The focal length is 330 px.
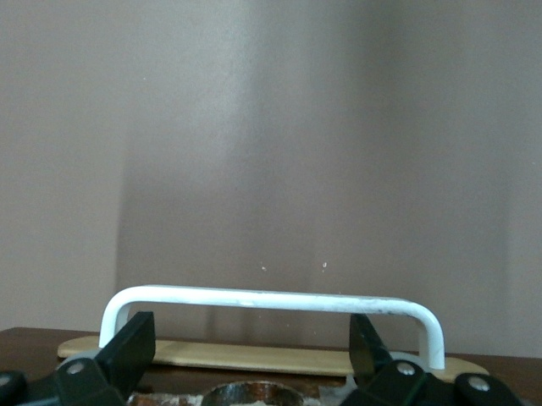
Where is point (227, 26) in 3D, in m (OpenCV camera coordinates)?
(-0.043, -0.169, 0.306)

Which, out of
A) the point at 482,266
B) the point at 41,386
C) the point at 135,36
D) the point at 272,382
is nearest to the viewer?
the point at 41,386

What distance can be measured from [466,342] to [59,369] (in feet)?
1.011

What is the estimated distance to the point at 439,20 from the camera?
0.297 m

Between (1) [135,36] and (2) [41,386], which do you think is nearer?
(2) [41,386]

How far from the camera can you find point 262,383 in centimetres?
14.2

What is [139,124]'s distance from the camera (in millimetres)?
307

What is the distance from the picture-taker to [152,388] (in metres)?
0.141

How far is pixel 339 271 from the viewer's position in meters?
0.295

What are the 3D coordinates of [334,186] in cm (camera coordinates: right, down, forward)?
(5.5, -1.8, 29.7)

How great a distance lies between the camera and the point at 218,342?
300mm

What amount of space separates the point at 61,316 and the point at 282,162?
0.827ft

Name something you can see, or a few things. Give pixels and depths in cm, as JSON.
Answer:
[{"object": "handle", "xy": [271, 299], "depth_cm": 15.4}]

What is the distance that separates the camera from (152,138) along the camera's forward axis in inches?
12.06

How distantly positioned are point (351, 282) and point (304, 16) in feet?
0.815

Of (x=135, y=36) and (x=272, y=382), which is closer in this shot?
(x=272, y=382)

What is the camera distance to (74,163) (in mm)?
309

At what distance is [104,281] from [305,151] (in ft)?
0.728
